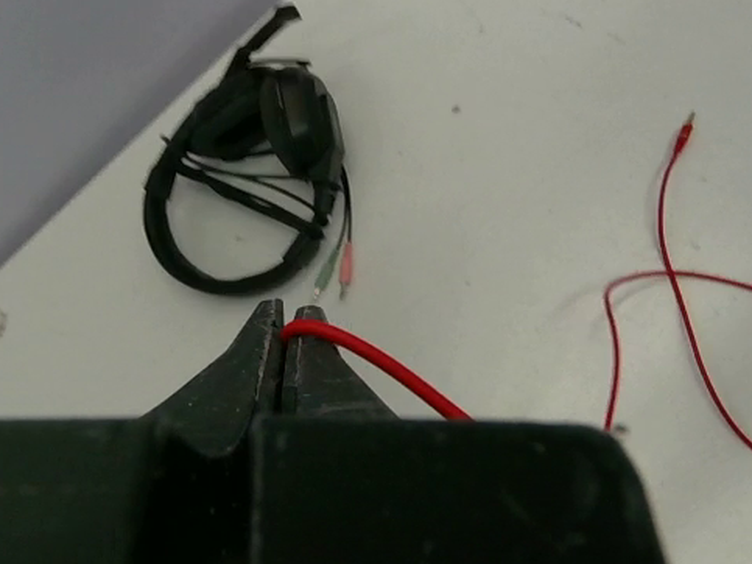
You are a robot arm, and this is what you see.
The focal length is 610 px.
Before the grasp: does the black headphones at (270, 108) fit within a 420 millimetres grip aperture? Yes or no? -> Yes
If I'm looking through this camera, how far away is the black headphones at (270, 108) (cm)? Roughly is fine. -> Along the camera's viewing axis, the black headphones at (270, 108) is 46 centimetres out.
